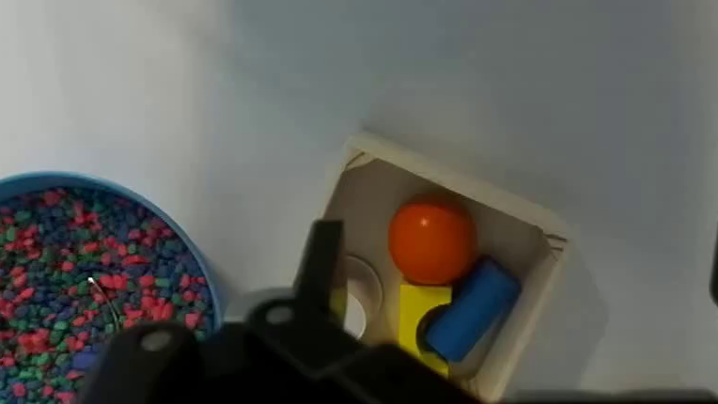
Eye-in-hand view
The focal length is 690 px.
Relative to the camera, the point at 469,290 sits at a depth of 15.8 inches.
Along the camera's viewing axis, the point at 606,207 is 16.2 inches out.
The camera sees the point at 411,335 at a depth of 16.1 inches.
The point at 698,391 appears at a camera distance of 16.8 inches.
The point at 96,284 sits 16.3 inches from the camera.
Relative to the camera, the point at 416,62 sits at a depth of 15.9 inches.
